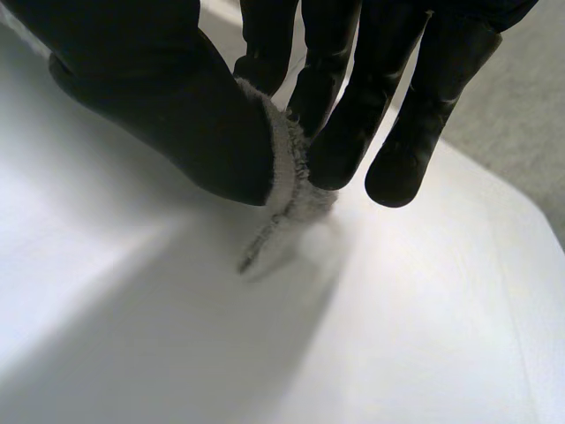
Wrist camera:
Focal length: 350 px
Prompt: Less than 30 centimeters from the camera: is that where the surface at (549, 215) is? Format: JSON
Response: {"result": false}

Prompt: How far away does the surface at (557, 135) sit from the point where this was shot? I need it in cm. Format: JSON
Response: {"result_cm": 53}

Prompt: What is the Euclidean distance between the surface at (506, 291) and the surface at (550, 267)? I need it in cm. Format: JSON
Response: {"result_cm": 15}

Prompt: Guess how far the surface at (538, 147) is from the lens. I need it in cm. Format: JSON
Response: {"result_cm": 55}

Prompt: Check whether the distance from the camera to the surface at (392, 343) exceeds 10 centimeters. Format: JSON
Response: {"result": true}

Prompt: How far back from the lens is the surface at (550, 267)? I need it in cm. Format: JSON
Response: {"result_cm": 39}

